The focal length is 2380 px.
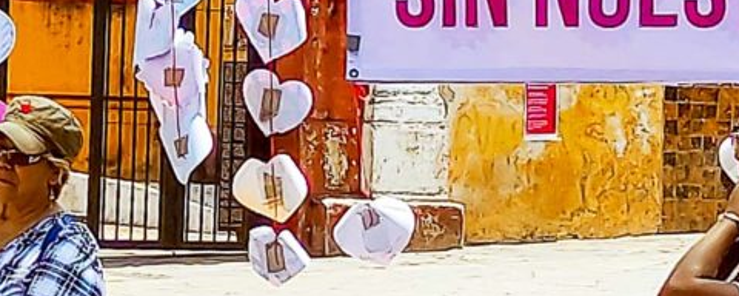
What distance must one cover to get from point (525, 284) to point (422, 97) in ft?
8.80

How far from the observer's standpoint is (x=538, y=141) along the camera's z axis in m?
19.6

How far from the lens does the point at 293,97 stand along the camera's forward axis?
16.1 feet

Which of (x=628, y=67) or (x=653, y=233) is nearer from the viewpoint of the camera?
(x=628, y=67)

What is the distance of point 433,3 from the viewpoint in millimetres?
4418

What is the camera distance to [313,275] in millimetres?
16916

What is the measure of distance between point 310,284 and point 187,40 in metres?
11.5

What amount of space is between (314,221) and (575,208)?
292 centimetres

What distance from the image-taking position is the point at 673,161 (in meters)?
21.1

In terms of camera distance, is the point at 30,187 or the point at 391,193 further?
the point at 391,193

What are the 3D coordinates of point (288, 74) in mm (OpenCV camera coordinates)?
(-598, -541, 17609)

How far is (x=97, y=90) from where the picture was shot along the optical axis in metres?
17.0

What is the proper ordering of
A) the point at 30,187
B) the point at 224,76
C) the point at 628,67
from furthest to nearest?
the point at 224,76, the point at 30,187, the point at 628,67

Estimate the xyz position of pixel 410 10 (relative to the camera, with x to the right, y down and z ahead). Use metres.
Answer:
(0.07, -0.25, 4.43)

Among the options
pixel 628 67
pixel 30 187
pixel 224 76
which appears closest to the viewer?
pixel 628 67

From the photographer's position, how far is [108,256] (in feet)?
58.6

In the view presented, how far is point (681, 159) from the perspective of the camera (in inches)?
834

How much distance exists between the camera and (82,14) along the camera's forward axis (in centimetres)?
2209

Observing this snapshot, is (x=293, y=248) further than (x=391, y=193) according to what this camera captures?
No

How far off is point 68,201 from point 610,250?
4.43m

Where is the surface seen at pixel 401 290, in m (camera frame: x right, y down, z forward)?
(0.21, 0.96, 16.05)

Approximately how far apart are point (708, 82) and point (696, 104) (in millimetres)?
17170

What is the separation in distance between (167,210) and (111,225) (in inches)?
56.8
